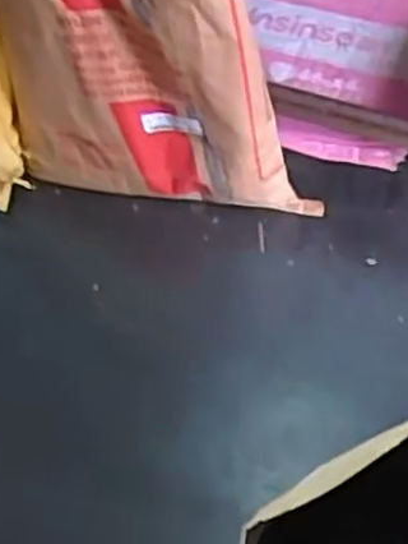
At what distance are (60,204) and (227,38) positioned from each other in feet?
1.673

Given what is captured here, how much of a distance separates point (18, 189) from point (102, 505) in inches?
23.64

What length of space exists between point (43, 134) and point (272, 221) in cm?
42.3

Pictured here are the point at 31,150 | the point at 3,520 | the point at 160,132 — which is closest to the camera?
the point at 3,520

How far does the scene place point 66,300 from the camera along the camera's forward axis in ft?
4.470

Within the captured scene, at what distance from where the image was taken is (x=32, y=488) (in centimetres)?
120.8

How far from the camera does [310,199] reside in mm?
1478

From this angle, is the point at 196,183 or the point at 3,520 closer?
the point at 3,520

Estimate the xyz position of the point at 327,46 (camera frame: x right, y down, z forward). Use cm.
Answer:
(25.0, -45.9, 171.7)

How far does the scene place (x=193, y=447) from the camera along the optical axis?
1.246 meters

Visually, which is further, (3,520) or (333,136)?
(333,136)

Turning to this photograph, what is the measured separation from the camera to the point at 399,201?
4.637ft

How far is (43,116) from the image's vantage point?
144.8cm

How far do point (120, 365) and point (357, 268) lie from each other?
1.353 feet

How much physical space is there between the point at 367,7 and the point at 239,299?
2.770 ft

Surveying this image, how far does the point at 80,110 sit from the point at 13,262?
269 mm

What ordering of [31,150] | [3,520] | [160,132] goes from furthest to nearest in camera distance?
[31,150] > [160,132] > [3,520]

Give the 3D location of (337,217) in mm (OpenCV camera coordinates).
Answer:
(229, -93, 1461)

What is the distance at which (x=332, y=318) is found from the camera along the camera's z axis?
133.0 centimetres

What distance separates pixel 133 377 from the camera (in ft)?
4.186

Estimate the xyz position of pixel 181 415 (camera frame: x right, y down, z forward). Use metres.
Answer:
(-0.032, 0.207, 1.257)

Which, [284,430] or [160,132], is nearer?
[284,430]

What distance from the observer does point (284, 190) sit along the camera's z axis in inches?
57.69
